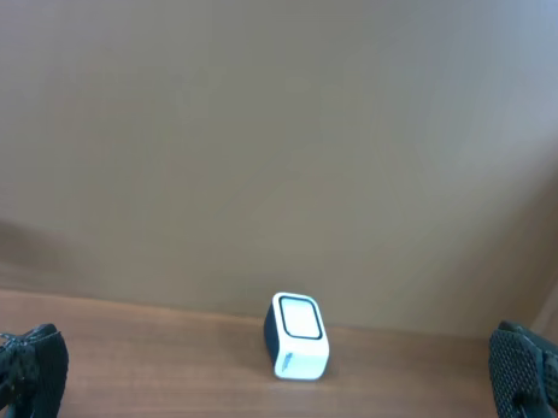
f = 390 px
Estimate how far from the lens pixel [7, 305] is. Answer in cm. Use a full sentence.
The distance from the camera to pixel [7, 305] comes out to 57.2 cm.
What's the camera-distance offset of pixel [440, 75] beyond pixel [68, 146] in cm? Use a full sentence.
The depth of pixel [440, 75] exceeds that of pixel [68, 146] by 12.0 cm.
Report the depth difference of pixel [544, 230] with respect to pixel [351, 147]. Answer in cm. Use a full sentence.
Compared with pixel [351, 147], pixel [544, 230] is farther from the lens by 22.3 cm.
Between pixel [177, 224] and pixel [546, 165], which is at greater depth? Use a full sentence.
Of pixel [177, 224] and pixel [546, 165], the one farther from the camera is pixel [546, 165].
